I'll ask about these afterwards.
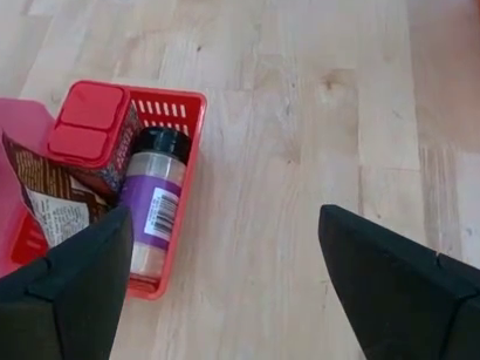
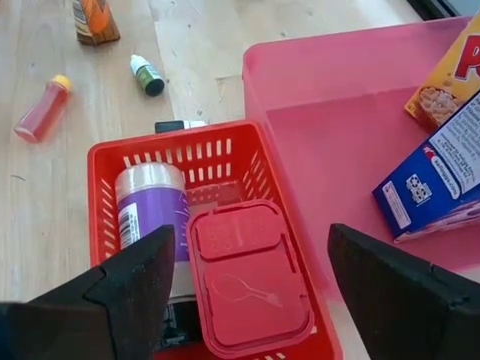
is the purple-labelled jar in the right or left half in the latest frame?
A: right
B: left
B
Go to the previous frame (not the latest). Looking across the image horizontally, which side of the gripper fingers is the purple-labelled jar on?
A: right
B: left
B
